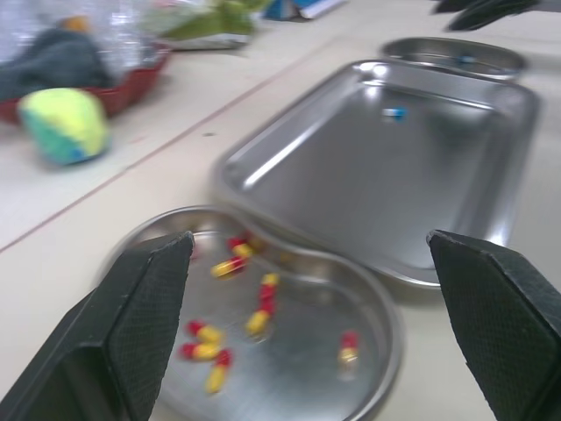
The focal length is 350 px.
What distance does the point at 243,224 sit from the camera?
227 millimetres

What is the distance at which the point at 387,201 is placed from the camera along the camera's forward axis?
26.9cm

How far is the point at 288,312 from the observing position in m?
0.200

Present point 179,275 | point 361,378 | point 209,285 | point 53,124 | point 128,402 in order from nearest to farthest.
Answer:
point 128,402, point 179,275, point 361,378, point 209,285, point 53,124

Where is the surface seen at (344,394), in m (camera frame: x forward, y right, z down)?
(0.164, 0.029, 0.087)

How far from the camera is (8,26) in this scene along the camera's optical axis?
0.369 metres

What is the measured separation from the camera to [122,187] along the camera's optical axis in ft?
0.958

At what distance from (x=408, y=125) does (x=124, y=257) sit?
334 millimetres

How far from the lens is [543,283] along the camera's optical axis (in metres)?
0.066

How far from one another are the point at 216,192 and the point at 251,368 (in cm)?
12.4

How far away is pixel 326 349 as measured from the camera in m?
0.182

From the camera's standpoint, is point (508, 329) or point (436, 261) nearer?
point (508, 329)

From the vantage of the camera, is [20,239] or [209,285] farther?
[20,239]

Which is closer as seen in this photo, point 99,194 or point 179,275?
point 179,275

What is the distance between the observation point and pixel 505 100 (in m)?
0.356

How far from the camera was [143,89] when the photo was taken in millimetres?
392

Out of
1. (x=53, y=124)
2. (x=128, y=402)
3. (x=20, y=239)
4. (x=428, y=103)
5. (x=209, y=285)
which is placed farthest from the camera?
(x=428, y=103)

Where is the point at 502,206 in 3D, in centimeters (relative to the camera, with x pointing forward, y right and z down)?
(22.7, 14.6, -0.4)

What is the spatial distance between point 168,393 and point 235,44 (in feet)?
1.633

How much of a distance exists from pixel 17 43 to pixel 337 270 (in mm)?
409

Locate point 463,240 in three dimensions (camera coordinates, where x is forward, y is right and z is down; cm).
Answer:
(8.4, 4.4, 0.7)

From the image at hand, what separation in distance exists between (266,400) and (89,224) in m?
0.186

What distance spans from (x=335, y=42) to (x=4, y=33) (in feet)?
1.413
